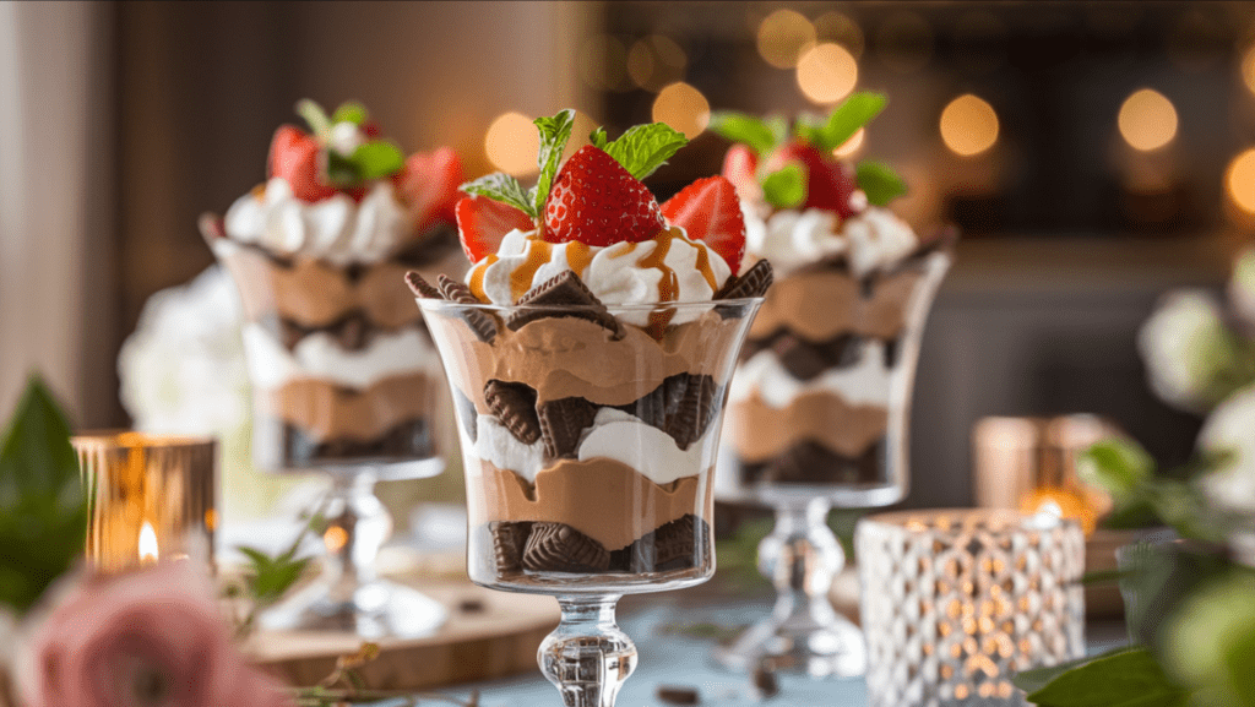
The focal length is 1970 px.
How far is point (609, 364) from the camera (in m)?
0.520
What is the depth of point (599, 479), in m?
0.527
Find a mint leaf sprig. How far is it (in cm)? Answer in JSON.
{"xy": [552, 151], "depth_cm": 55.0}
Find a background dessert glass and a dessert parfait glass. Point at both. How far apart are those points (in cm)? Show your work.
Background dessert glass: at (822, 442), depth: about 71.4 cm
Dessert parfait glass: at (345, 347), depth: about 73.3 cm
Offset in the image plane: about 18.0 cm
Depth offset = 73.3 - 71.4 = 1.9 cm
Straight-line distance = sqrt(offset in the image plane^2 + depth offset^2) = sqrt(18.0^2 + 1.9^2) = 18.1 cm
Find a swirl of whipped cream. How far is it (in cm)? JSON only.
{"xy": [606, 270], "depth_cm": 52.5}
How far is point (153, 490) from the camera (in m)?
0.602
